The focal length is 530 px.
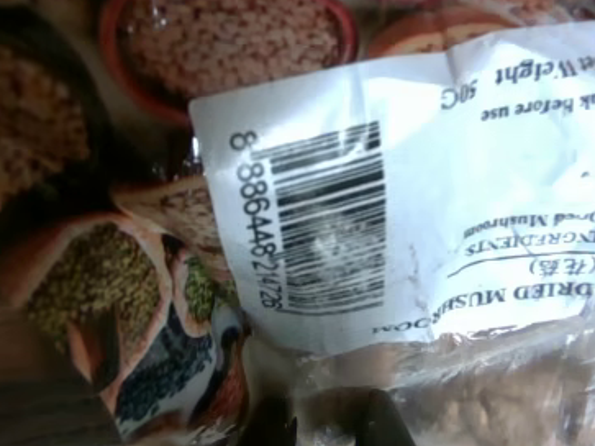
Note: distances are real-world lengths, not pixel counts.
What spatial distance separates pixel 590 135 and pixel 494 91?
17 mm

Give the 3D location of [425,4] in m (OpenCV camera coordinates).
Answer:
(0.017, -0.029, 0.071)

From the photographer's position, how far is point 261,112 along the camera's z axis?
0.067 meters

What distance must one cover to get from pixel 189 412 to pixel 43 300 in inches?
1.20

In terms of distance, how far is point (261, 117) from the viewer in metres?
0.067

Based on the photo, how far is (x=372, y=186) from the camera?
73 millimetres

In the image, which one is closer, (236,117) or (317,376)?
(236,117)

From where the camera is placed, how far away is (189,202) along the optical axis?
7.0cm

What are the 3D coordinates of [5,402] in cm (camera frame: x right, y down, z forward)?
(-4.1, 2.5, 7.3)

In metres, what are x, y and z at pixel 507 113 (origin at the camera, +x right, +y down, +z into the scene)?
(0.029, -0.015, 0.073)

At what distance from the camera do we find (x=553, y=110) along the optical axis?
74 millimetres

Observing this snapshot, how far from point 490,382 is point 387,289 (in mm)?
34

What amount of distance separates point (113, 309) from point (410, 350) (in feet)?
0.161

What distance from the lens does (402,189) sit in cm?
7.4

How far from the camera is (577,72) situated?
0.073 m

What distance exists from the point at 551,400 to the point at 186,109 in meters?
0.084

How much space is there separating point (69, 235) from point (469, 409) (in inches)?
3.00

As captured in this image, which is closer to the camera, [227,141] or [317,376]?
[227,141]

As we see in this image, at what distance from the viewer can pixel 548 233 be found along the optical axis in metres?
0.081

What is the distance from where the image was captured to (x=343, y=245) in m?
0.076
